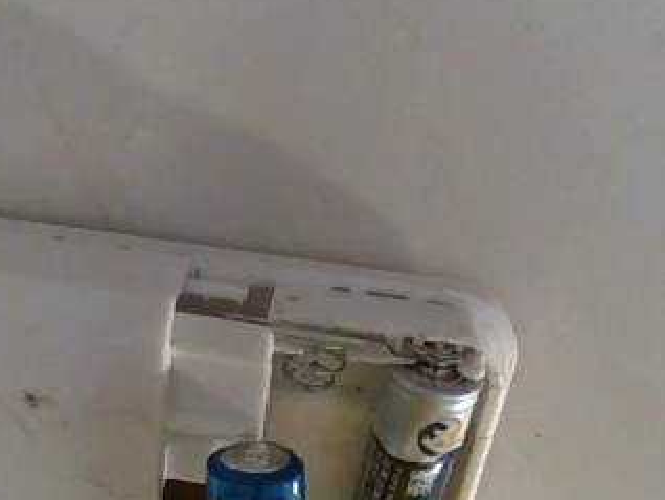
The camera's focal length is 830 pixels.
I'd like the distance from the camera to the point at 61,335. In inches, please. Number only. 3.2
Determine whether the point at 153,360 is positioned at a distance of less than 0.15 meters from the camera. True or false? true
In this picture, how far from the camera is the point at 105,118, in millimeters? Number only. 87
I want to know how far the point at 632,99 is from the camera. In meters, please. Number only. 0.085
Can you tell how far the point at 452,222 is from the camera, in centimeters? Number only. 9.1
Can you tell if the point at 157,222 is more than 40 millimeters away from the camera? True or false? true
